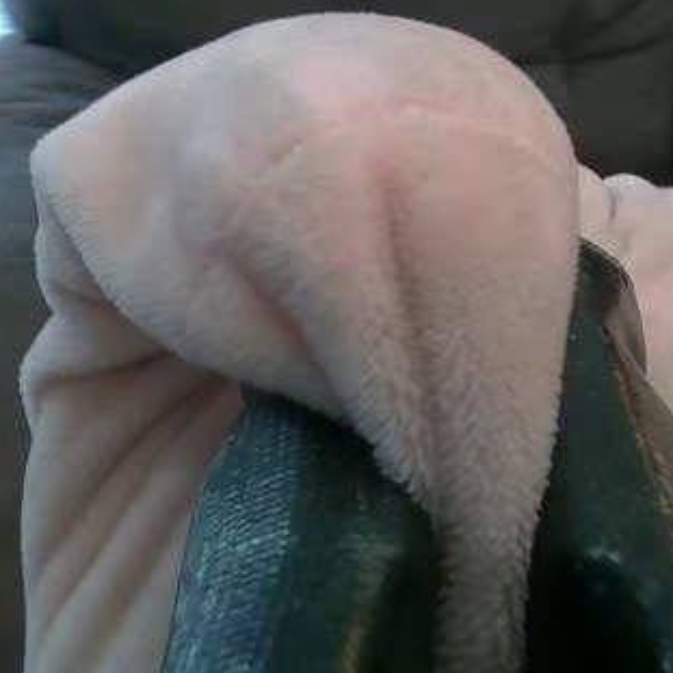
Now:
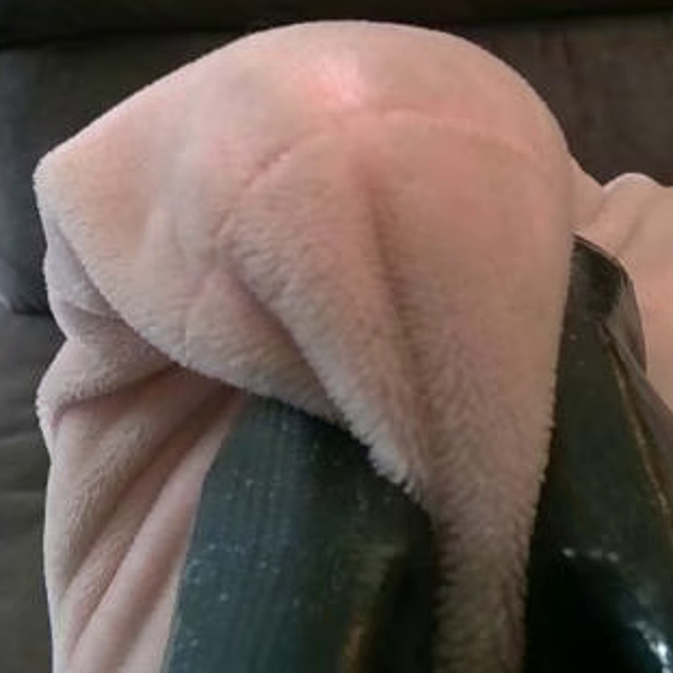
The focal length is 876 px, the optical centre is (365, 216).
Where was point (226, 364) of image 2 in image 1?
on the gripper
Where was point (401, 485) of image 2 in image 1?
on the gripper
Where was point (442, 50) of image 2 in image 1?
on the gripper
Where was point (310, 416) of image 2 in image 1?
on the gripper
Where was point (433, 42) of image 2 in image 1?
on the gripper
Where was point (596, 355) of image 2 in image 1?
on the gripper
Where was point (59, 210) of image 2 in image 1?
on the gripper
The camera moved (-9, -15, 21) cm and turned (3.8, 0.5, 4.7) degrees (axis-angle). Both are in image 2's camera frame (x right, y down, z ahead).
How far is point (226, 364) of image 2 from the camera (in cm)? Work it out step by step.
In image 1: it moves with the camera, so can't triangulate
Estimated depth ≈ 6.3 cm
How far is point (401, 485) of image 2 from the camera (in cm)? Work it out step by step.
In image 1: it moves with the camera, so can't triangulate
Estimated depth ≈ 5.7 cm
